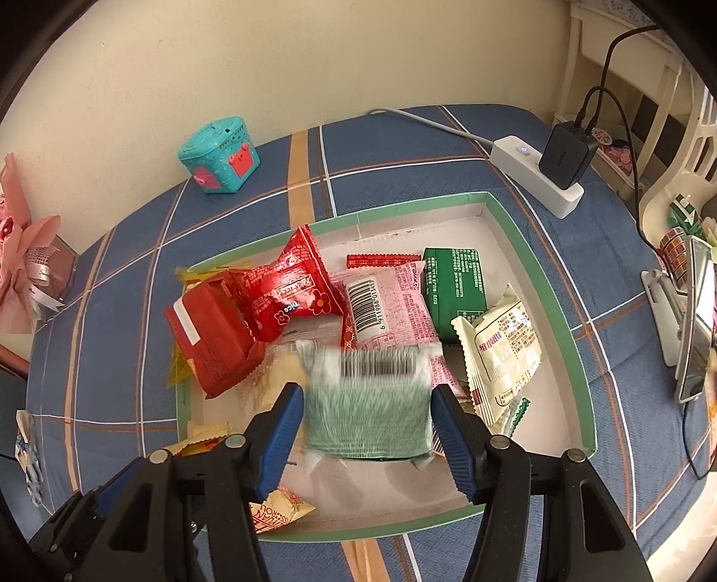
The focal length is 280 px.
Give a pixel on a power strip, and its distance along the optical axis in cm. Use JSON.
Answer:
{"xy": [536, 175], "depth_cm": 22.2}

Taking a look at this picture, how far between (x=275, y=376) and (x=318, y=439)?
0.052 m

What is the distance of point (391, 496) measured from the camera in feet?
0.506

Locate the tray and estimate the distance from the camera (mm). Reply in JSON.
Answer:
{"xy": [542, 287], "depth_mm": 177}

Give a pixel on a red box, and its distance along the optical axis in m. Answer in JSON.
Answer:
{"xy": [211, 340], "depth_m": 0.147}

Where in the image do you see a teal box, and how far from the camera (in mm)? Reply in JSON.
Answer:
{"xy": [220, 155], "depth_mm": 250}

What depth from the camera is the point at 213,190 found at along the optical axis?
0.992ft

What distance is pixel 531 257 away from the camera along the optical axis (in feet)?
0.597

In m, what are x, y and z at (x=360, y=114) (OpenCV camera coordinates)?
(-0.005, -0.312, 0.344)

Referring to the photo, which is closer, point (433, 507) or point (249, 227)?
point (433, 507)

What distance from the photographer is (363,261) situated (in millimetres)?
222

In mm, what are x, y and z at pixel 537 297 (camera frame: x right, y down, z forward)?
(134, -14, 182)

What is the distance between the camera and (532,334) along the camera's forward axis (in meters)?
0.155

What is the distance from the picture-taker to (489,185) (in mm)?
251

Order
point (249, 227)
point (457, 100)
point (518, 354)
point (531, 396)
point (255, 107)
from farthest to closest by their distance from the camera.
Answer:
point (457, 100) > point (255, 107) > point (249, 227) > point (531, 396) > point (518, 354)

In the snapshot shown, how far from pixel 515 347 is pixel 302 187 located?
0.850 ft

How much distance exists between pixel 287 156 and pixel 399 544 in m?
0.431

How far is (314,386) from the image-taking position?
0.119m

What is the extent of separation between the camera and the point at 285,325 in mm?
198

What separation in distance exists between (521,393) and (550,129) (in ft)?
1.463

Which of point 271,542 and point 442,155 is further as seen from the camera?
point 442,155
